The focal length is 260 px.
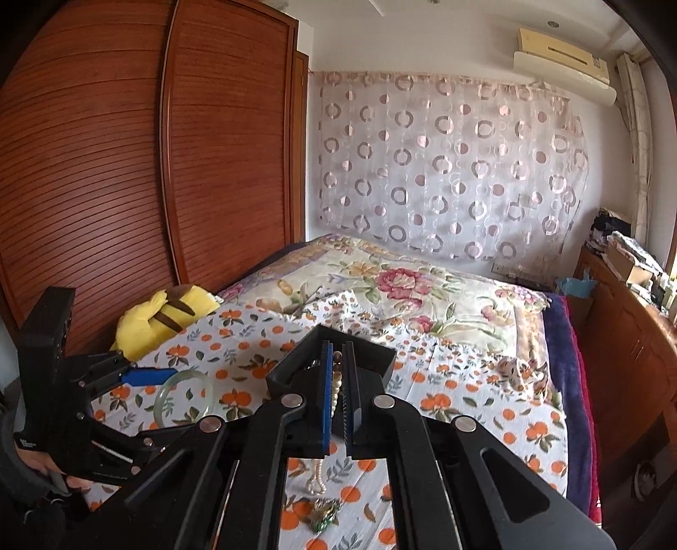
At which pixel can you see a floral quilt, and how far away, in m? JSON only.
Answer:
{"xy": [423, 287], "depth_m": 1.144}

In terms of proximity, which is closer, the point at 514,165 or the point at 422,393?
the point at 422,393

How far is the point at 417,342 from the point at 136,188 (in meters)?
1.096

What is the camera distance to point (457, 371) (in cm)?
69.0

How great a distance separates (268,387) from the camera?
30.2cm

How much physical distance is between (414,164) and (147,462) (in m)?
2.139

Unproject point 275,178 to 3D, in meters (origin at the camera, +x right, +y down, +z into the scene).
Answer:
(-0.316, -0.548, 1.236)

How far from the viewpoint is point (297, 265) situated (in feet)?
3.915

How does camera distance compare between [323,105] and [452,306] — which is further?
[323,105]

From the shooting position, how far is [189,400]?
0.305 m

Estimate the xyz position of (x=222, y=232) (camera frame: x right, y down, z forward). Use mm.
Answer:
(-494, -229, 1034)

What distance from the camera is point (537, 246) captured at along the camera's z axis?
1556 millimetres

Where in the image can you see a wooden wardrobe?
[126, 168]

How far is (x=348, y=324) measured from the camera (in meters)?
0.883

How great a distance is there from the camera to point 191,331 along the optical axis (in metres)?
0.441

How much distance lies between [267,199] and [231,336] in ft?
3.179

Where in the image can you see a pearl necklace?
(336,389)

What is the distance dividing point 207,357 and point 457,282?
114.5cm

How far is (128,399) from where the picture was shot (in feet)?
0.909

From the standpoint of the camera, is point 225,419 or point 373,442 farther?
point 225,419
